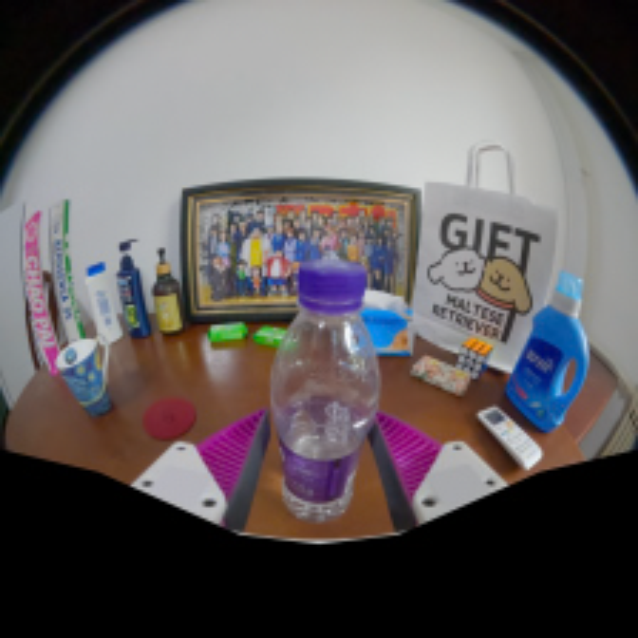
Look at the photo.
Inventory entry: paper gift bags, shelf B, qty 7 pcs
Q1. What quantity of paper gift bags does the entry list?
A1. The entry lists 7 pcs of paper gift bags.

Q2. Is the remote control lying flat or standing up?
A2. Lying flat

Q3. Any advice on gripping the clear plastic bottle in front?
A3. Close the jaws gently around its body, since thin plastic can buckle if squeezed hard.

Q4. Tell me the distance from the viewpoint to the round brown wooden table near 223,383. Roughly is fine. Say it as you would aloud.
A4. thirty-eight centimetres

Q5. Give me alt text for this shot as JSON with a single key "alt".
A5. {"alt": "Wide-angle gripper view of a wooden table with household items, a framed group photo and a paper gift bag against a white wall"}

